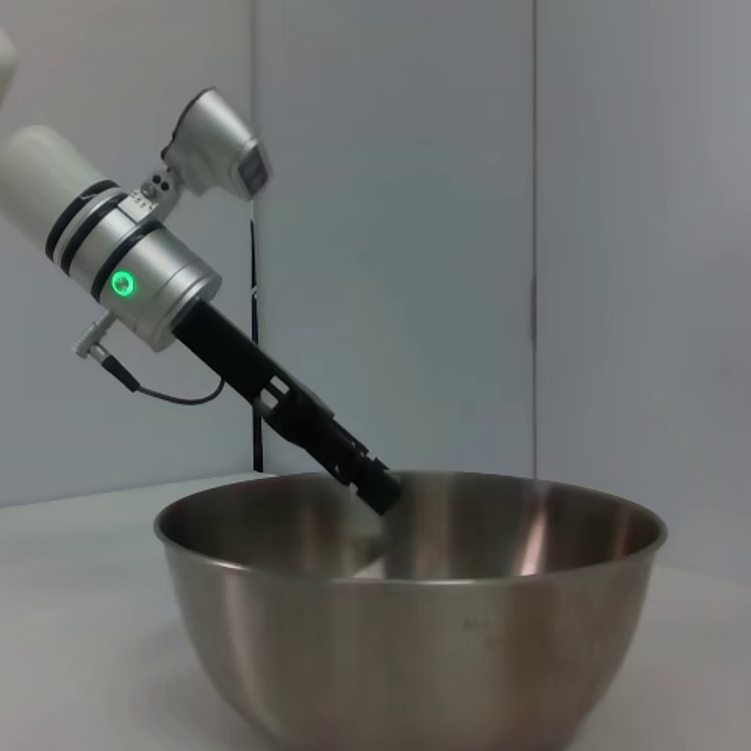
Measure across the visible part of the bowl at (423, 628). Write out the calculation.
Physical size ≈ 17.7 cm
Opposite edges: (182, 610), (640, 610)
Size in pixels = 640 − 182 = 458 px
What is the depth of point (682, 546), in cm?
64.3
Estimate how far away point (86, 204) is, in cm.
49.2
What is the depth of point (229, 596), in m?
0.36
